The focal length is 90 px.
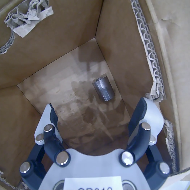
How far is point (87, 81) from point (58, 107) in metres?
0.106

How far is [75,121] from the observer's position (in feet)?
0.812

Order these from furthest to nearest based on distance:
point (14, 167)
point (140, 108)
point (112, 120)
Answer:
point (112, 120) → point (14, 167) → point (140, 108)

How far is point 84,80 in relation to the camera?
0.221 metres

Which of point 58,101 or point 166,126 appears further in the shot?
point 58,101

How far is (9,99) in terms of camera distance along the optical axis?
0.604 feet

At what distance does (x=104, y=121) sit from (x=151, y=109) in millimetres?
186

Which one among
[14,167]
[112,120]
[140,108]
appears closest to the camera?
[140,108]

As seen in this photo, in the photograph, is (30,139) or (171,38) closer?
(171,38)

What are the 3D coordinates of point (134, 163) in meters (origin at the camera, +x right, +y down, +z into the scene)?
(0.025, 0.044, 0.054)

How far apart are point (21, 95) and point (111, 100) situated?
0.229m

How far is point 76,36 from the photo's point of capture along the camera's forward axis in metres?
0.156

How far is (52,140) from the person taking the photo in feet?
0.230

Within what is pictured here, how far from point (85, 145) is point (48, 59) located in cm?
25.5

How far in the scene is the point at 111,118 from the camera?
9.93 inches

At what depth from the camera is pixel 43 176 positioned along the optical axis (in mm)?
62

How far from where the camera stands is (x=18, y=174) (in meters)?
0.138

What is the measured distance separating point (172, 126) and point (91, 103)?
0.177m

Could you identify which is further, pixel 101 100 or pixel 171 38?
pixel 101 100

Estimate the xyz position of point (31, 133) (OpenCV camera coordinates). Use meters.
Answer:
(-0.145, 0.088, 0.198)

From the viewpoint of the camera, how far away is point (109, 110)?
0.246 metres

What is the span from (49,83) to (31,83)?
0.044m

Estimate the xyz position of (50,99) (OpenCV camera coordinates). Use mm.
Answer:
(-116, 13, 229)
